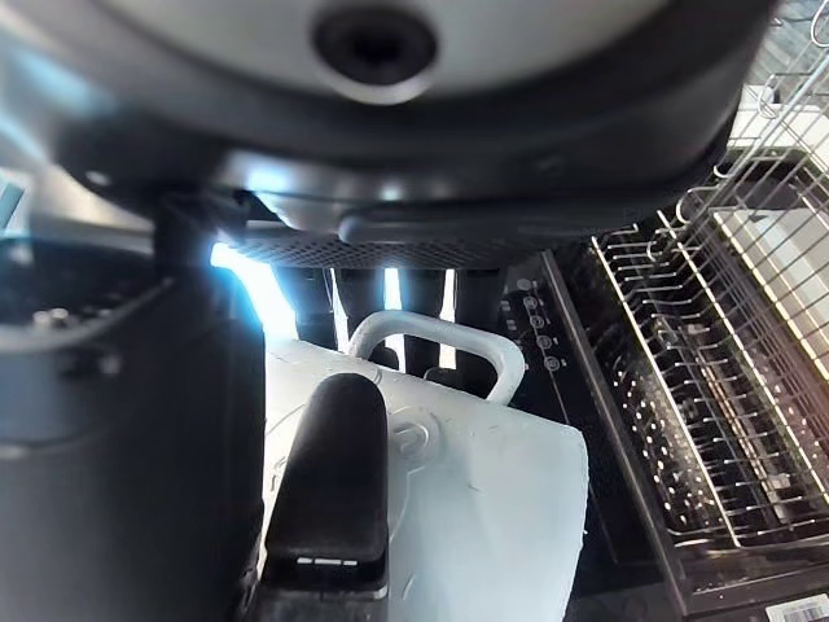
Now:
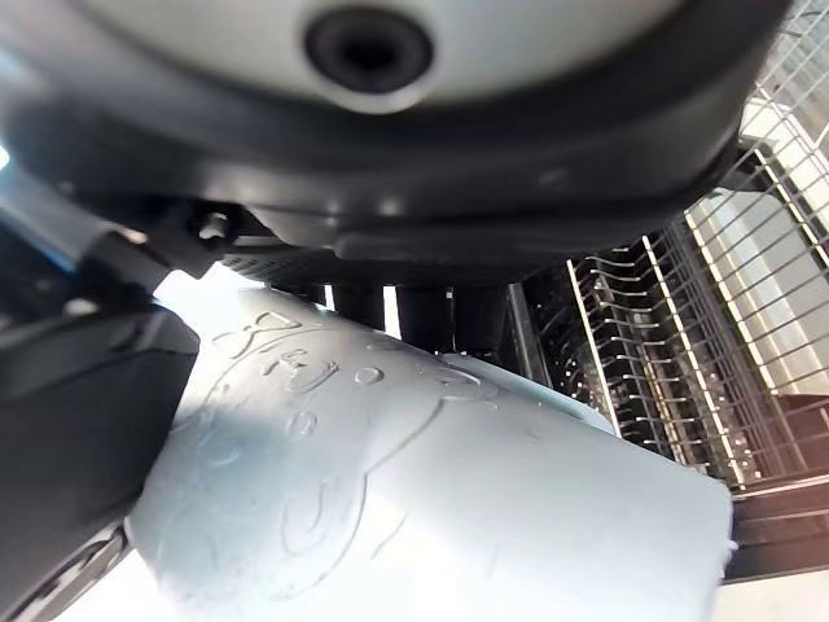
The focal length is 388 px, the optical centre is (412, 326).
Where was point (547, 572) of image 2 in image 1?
out of view
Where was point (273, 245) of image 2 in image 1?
on the gripper
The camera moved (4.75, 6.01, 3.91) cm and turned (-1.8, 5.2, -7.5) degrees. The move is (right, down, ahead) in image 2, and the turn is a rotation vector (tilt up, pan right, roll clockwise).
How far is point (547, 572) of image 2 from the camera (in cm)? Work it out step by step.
Same point in image 1: out of view, so can't triangulate
Depth ≈ 6.0 cm
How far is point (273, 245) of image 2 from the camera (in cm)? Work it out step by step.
Same point in image 1: it moves with the camera, so can't triangulate
Depth ≈ 8.8 cm
